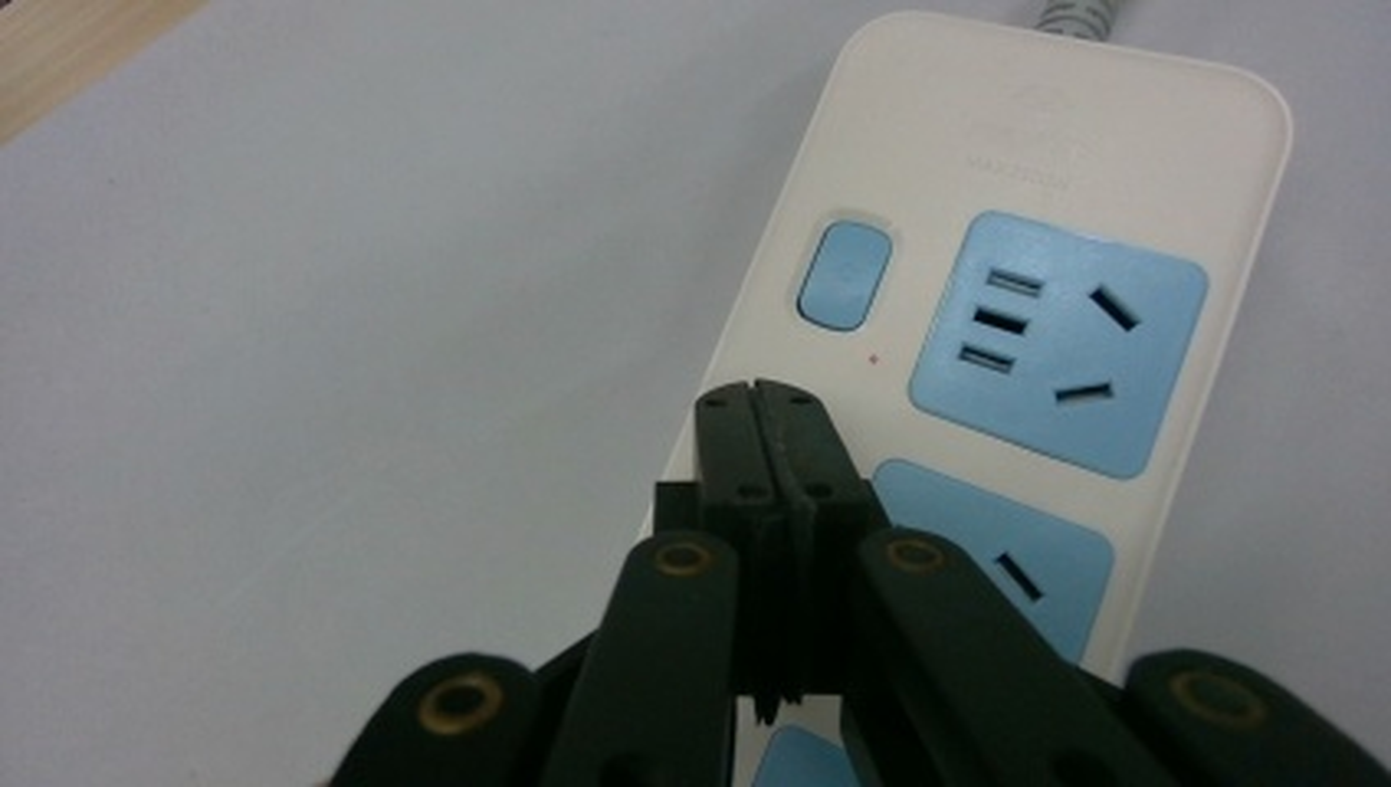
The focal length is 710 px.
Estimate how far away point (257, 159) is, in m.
0.194
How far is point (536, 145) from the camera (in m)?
0.173
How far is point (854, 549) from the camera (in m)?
0.074
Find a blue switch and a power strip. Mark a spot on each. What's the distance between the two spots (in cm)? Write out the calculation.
Blue switch: pixel (838, 286), depth ≈ 11.6 cm
Power strip: pixel (1005, 254), depth ≈ 11.0 cm
Gap in the image plane ≈ 2.5 cm
Depth gap = 11.6 − 11.0 = 0.6 cm
Straight-line distance = √(gap in the image plane² + depth gap²) = √(2.5² + 0.6²) = 2.6 cm
